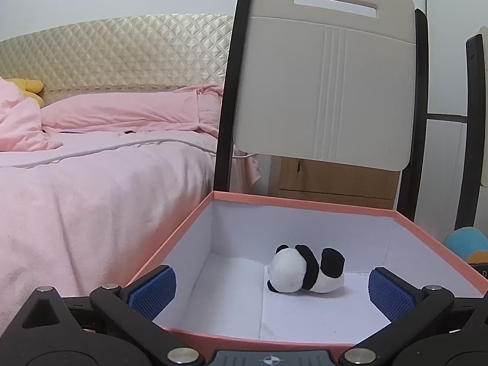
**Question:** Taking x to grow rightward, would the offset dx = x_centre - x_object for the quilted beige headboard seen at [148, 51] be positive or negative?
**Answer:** Positive.

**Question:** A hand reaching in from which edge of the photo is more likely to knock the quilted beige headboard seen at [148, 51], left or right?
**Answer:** Left.

